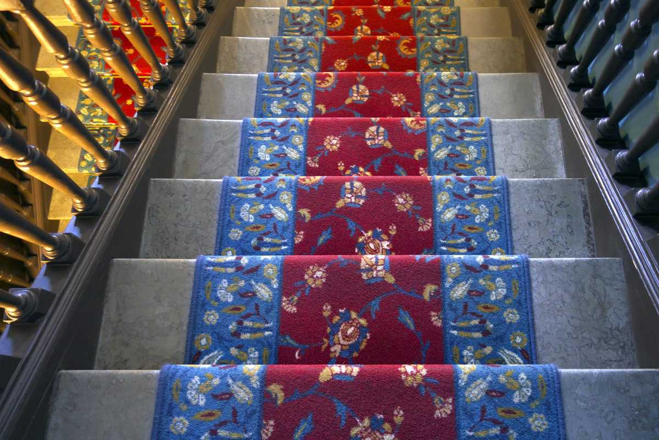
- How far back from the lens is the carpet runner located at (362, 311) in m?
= 1.99
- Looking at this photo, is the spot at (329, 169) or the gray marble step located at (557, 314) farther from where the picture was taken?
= spot at (329, 169)
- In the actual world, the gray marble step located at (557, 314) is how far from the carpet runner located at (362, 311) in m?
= 0.43
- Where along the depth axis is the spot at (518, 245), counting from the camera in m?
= 2.17
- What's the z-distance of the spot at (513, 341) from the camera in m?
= 1.96
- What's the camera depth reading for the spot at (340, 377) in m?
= 1.81
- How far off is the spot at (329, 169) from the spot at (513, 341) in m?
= 0.73
